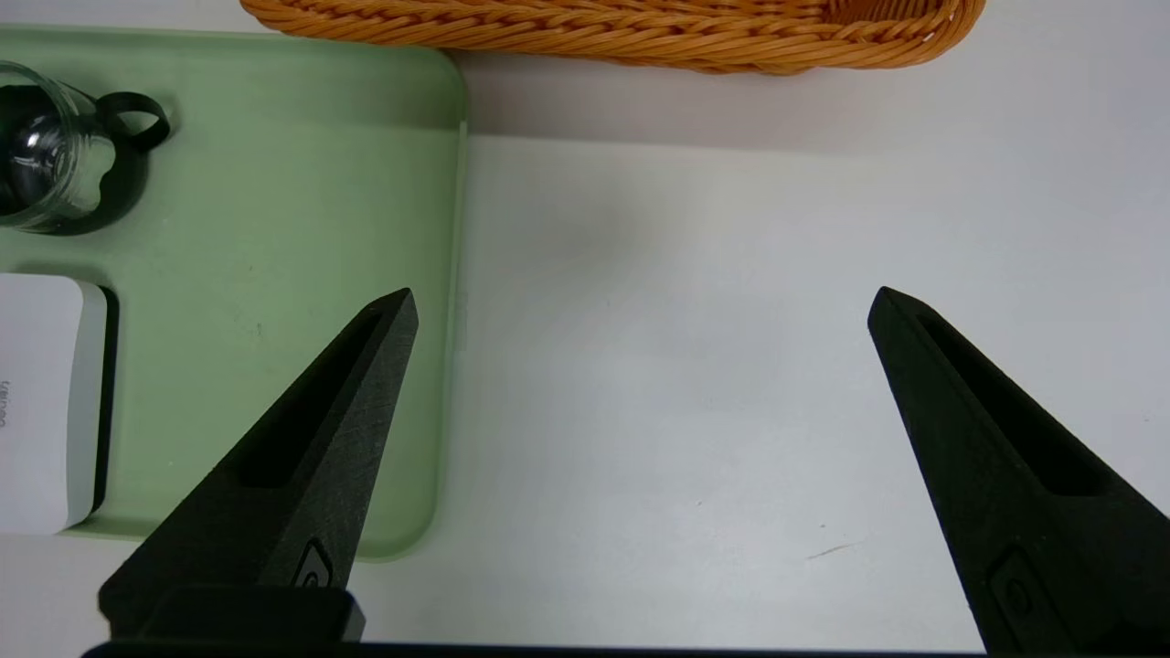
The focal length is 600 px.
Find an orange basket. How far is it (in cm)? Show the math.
Position in the image: (781, 37)
Opposite edges: (311, 37), (962, 37)
Size in the image = 962 - 311 = 651 px
Actual size ≈ 25.1 cm
Depth = focal length * actual size / size in the image = 600 * 25.1 / 651 = 23.1 cm
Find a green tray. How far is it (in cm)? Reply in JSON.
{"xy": [294, 217], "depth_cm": 31.7}
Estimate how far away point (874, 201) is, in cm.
30.4
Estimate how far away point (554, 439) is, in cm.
30.8
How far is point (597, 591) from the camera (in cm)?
30.5
